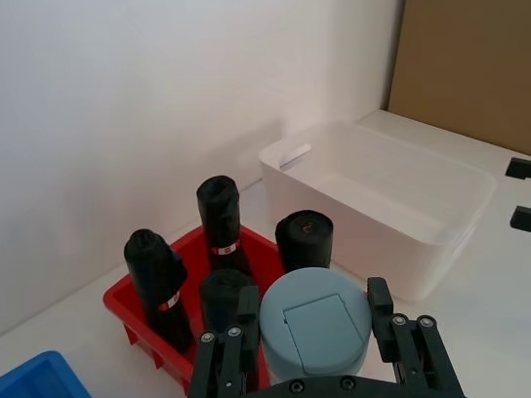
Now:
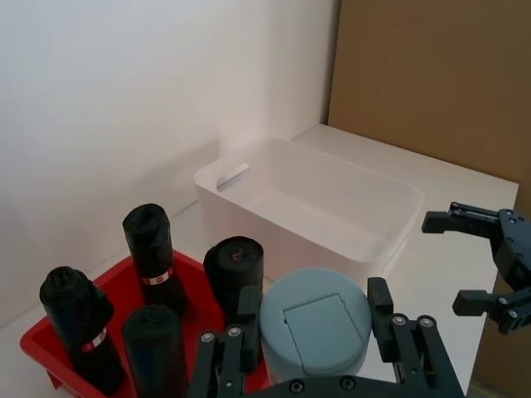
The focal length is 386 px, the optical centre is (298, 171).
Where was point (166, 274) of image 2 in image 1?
[233, 245]
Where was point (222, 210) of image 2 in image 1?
[286, 187]
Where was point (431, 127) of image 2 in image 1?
[502, 114]
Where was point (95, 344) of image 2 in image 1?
[169, 305]
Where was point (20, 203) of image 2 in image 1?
[103, 171]
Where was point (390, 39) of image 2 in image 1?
[461, 20]
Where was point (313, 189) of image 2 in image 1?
[376, 173]
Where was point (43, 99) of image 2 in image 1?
[126, 73]
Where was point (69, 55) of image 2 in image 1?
[150, 31]
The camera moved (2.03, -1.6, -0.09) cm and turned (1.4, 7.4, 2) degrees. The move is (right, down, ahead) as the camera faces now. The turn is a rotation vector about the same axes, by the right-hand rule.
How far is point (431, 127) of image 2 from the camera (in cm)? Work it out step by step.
Match in image 1: (502, 114)
Lens distortion: small
With the camera's turn undone = (502, 114) rotated by (-1.4, -7.4, -2) degrees = (440, 121)
Parallax in x = 440 - 431 = 9 px, too small to triangulate
Estimated depth ~ 86.0 cm
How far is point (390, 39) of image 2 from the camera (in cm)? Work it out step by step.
Match in image 1: (461, 20)
Lens distortion: small
With the camera's turn undone = (461, 20) rotated by (-1.4, -7.4, -2) degrees = (399, 33)
Parallax in x = 399 - 390 = 9 px, too small to triangulate
Estimated depth ~ 83.6 cm
